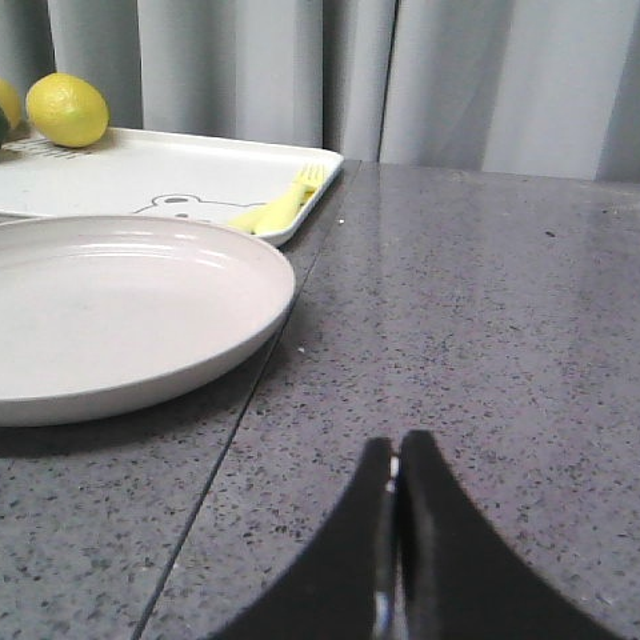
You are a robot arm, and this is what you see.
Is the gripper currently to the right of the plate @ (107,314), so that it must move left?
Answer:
Yes.
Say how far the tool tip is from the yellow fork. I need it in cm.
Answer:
Roughly 37.4 cm.
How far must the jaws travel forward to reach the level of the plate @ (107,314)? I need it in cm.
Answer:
Roughly 21.6 cm.
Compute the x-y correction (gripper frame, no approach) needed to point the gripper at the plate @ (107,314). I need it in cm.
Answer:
Left: 14.8 cm; down: 5.1 cm.
